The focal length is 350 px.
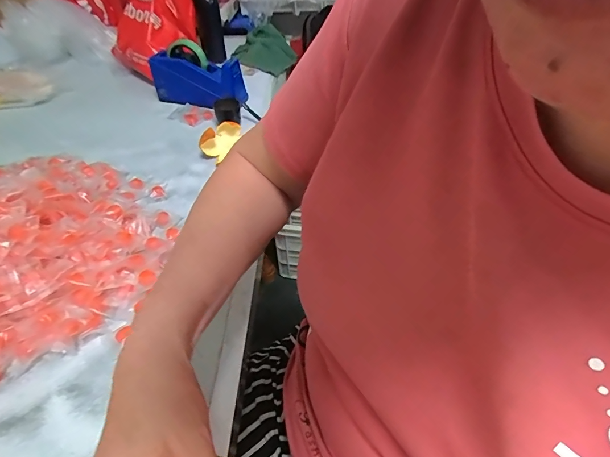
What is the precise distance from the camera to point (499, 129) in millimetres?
155

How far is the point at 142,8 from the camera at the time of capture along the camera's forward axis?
0.86 m

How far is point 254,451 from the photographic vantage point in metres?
0.40

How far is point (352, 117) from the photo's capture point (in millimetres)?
210

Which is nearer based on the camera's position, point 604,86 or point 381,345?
point 604,86

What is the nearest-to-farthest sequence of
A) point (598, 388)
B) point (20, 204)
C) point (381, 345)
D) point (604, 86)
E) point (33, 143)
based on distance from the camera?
point (604, 86) → point (598, 388) → point (381, 345) → point (20, 204) → point (33, 143)

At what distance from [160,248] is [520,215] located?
16.94 inches

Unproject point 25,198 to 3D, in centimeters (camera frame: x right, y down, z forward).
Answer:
(-36.3, -4.0, 45.1)

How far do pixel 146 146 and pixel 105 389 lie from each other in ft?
1.58

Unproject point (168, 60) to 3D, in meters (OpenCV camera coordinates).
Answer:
(-0.294, -0.361, 0.744)

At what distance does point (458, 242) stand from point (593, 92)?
10.0 centimetres

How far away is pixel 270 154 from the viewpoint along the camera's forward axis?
328 mm

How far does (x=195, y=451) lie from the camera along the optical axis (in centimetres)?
19.7

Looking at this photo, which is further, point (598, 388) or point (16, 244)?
point (16, 244)

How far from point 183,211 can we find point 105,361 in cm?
24.5

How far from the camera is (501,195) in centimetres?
15.7

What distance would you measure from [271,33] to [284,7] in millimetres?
269

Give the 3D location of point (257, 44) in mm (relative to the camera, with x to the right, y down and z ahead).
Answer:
(-142, -553, 1039)

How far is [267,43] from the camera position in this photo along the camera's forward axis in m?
1.03

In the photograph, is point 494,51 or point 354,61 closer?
point 494,51

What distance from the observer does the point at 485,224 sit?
16.3 centimetres

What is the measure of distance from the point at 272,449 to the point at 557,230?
388 mm

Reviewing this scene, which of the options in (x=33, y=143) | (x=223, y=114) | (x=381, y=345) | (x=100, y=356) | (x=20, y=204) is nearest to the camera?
(x=381, y=345)
